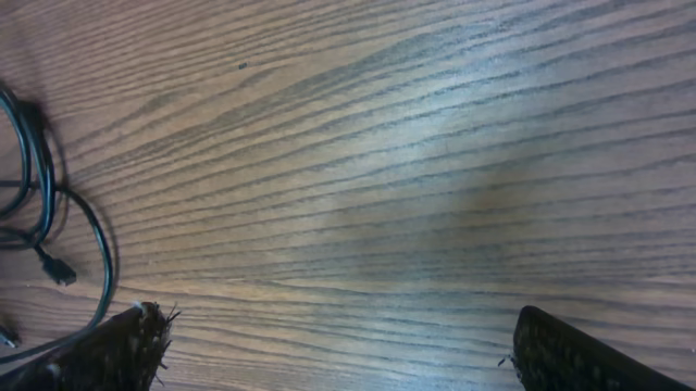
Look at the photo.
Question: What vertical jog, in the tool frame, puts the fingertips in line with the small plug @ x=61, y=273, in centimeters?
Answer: Down 9.2 cm.

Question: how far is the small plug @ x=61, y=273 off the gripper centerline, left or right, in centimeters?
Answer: Left 21.4 cm.

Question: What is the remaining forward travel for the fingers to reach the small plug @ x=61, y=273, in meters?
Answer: 0.140 m.

